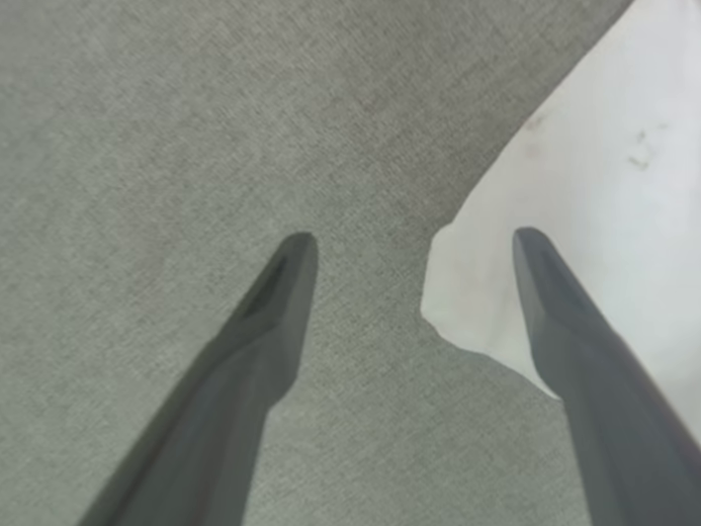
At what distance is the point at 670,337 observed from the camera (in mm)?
136

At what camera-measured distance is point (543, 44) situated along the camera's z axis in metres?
0.13

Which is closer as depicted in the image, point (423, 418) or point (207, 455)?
point (207, 455)

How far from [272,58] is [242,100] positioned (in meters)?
0.02

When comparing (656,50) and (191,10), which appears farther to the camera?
(191,10)

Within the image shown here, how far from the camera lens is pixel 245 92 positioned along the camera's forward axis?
0.508 feet

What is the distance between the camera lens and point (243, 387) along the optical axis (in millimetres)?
78

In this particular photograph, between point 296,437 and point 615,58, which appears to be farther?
point 296,437

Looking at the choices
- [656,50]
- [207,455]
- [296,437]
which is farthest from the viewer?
[296,437]

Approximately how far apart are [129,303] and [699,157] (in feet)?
0.61

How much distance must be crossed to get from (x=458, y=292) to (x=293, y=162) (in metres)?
0.07

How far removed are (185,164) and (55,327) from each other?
80 mm

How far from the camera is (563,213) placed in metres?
0.14

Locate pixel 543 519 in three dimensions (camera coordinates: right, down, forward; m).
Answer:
(0.068, 0.090, 0.172)

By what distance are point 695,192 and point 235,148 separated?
5.45 inches

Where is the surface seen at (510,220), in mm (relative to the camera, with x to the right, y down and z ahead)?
(48, -13, 142)

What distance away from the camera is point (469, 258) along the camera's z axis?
0.15 m

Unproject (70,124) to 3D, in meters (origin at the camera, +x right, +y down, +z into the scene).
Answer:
(-0.092, -0.046, 0.174)

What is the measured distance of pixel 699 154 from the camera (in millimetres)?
120

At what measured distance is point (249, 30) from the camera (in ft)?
0.49

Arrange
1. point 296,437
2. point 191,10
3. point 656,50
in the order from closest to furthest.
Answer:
point 656,50 → point 191,10 → point 296,437

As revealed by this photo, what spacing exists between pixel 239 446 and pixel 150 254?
0.385 feet

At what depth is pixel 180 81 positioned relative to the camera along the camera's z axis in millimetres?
160
